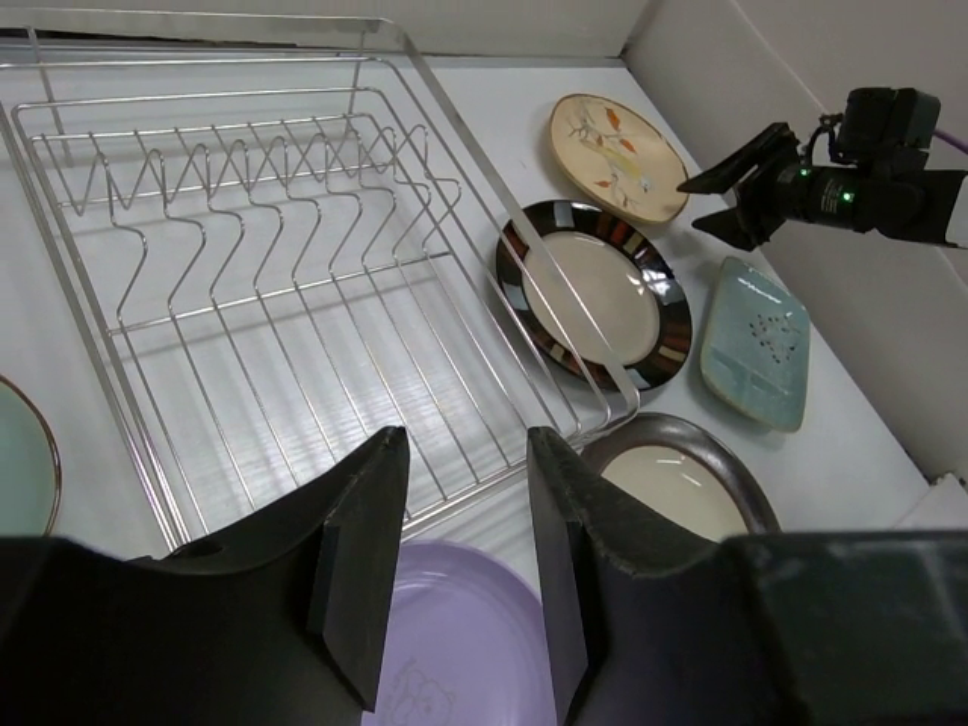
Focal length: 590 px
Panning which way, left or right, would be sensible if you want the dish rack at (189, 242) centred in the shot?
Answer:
left
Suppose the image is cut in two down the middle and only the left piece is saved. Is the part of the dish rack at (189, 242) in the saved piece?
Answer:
yes
